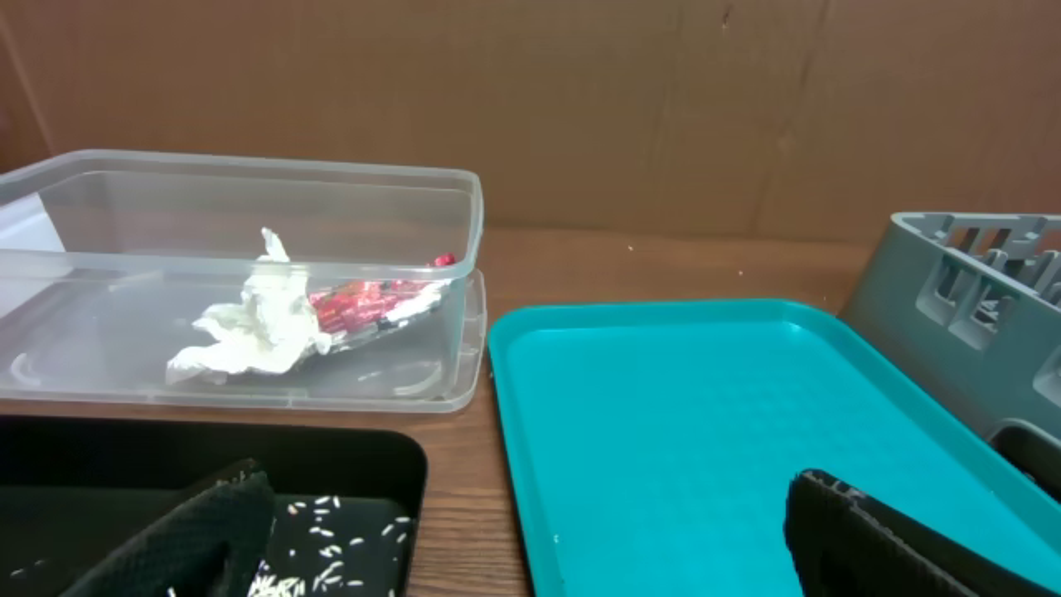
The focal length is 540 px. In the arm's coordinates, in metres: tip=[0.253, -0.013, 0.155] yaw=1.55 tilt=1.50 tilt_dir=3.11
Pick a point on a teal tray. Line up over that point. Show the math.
Teal tray: pixel (675, 403)
Going straight down, the gripper lands: below the picture
Error right in the picture: about 0.115 m
Error up in the picture: about 0.218 m
Picture right, in the arm's axes = (cos(yaw), sin(yaw)) = (cos(1.55), sin(1.55)) = (0.021, 1.000)
Picture up, in the arm's axes = (-sin(yaw), cos(yaw)) = (-1.000, 0.021)
Move = error right * picture right + error up * picture up = 0.115 * (0.021, 1.000) + 0.218 * (-1.000, 0.021) = (-0.216, 0.120) m
New position = tip + move = (0.253, -0.013) + (-0.216, 0.120) = (0.037, 0.107) m
Distance to move = sqrt((-0.216)^2 + 0.120^2) = 0.247 m
Lined up to begin with (within 0.02 m)? 0.247 >= 0.02, so no
